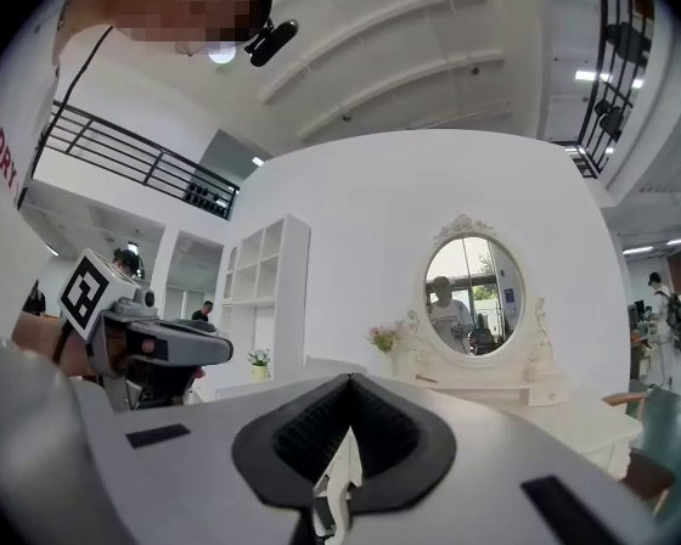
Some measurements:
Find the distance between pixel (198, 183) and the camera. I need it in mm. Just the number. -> 2965
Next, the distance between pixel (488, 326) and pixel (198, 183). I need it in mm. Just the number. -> 4608
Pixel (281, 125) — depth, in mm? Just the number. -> 3780
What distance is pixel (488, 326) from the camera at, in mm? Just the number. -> 653
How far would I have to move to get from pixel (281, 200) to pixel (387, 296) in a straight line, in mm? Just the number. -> 1688
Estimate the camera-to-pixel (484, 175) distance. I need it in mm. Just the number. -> 791
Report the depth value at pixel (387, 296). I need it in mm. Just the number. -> 962
